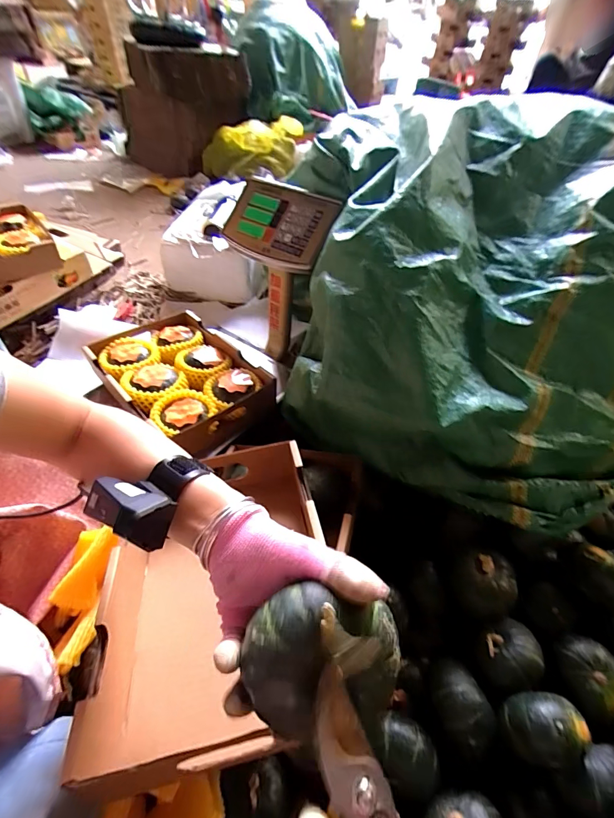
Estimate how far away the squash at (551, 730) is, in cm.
38.6
